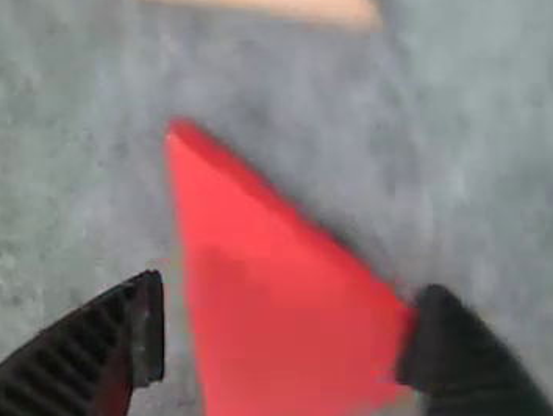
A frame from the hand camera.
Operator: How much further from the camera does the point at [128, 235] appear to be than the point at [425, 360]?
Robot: Close to 1.5in.
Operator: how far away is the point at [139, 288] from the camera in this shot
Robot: 4.7in, roughly.
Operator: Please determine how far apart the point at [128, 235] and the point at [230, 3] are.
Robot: About 2.1in.
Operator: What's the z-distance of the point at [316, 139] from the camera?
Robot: It's 5.6in away.
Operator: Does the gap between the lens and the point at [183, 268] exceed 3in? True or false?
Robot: True.
